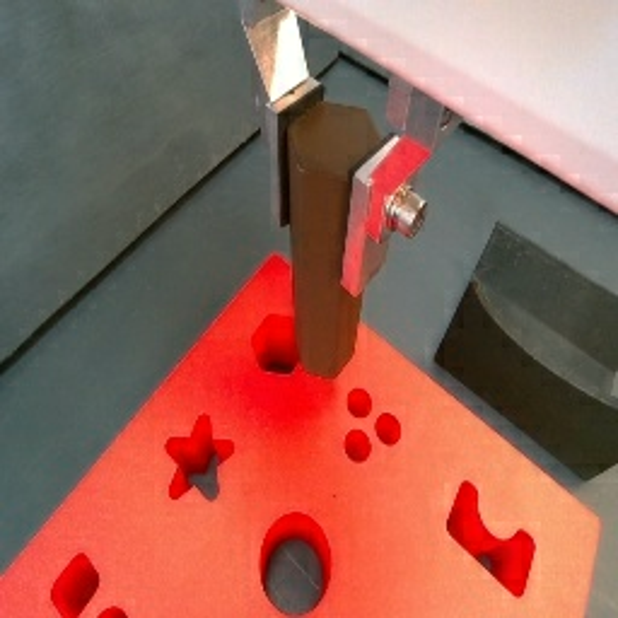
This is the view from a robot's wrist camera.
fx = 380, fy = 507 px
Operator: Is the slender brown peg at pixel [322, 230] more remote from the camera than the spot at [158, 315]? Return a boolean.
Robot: false
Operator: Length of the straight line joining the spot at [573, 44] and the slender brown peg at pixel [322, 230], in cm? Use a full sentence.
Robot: The slender brown peg at pixel [322, 230] lies at a distance from the spot at [573, 44] of about 8.0 centimeters.
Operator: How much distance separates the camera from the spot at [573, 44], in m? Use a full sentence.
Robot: From the lens, the spot at [573, 44] is about 0.061 meters away.
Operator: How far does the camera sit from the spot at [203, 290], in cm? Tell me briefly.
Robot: The spot at [203, 290] is at a depth of 31.5 centimeters.
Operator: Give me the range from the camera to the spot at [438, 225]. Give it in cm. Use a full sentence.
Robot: The distance from the camera to the spot at [438, 225] is 36.0 centimeters.
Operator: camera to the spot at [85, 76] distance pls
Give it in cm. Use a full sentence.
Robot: Relative to the camera, the spot at [85, 76] sits at a depth of 30.0 centimeters.
